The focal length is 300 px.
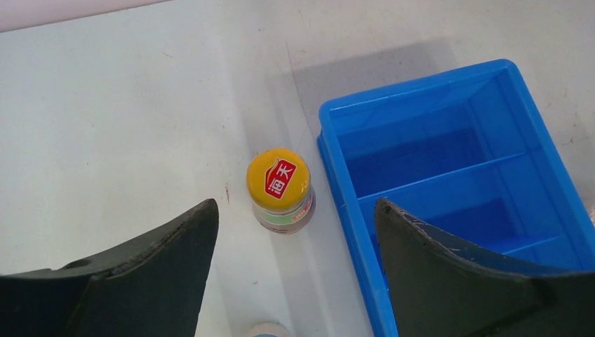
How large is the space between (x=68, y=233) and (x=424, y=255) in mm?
374

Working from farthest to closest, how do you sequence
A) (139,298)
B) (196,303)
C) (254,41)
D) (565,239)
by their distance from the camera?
(254,41) → (565,239) → (196,303) → (139,298)

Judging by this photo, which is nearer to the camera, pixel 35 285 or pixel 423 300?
pixel 35 285

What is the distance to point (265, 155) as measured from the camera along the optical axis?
155 millimetres

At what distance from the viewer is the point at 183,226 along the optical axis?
0.343 ft

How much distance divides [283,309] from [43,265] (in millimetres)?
258

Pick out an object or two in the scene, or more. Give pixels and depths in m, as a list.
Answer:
- yellow cap (278, 182): 0.151 m

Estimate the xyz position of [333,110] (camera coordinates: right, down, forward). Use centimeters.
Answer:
(3.2, -5.4, 27.4)

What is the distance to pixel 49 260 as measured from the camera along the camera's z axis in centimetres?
31.8

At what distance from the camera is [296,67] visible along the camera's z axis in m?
0.374

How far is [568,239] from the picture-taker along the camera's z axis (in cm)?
26.8

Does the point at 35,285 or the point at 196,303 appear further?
the point at 196,303

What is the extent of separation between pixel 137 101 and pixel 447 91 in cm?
34.8

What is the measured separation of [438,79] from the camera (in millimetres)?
283

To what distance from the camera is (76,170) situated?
0.339m

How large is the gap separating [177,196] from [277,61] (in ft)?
0.659

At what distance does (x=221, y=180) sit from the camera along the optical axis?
1.119 feet

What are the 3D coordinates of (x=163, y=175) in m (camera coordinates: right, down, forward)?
(-0.154, 0.006, 0.341)
